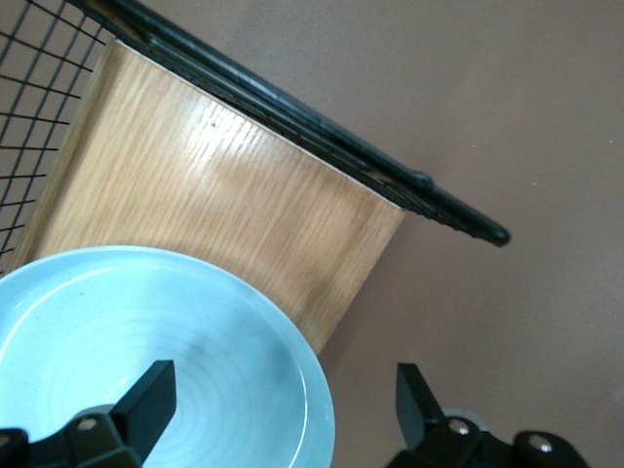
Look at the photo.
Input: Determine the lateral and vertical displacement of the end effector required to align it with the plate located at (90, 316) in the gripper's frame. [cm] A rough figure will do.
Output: 9 to the left; 2 up
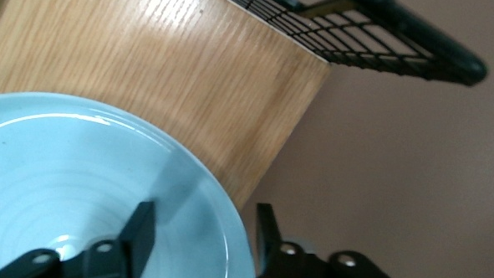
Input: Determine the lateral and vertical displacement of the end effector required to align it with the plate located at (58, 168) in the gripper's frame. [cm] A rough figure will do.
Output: 7 to the left; 3 up
